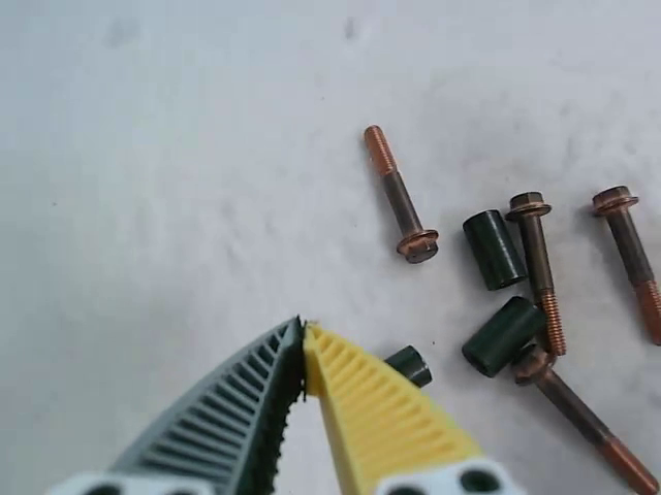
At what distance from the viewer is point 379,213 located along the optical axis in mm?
234

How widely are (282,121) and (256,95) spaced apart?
2.3cm

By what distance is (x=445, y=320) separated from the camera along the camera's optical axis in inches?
8.31

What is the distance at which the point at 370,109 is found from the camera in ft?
0.839

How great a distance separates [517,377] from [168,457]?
15.9 cm

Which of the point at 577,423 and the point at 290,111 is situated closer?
the point at 577,423

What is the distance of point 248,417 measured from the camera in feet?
0.303

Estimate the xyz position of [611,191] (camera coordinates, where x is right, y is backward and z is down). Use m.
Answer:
(0.130, -0.218, -0.028)

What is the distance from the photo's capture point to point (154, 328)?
218mm

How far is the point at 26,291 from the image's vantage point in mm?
232

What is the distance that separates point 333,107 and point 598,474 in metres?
0.212

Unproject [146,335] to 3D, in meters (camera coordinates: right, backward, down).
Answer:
(-0.086, -0.217, 0.040)

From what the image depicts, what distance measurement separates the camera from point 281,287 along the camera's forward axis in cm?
22.6

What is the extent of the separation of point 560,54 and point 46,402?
1.029 feet

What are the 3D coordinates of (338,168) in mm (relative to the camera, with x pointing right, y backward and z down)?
(3, -245, -43)

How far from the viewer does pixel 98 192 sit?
0.246 m

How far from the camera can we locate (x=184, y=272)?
0.748 feet

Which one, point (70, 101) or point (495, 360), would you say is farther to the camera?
point (70, 101)

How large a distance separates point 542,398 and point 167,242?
186 millimetres

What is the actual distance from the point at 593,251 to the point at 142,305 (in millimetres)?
212
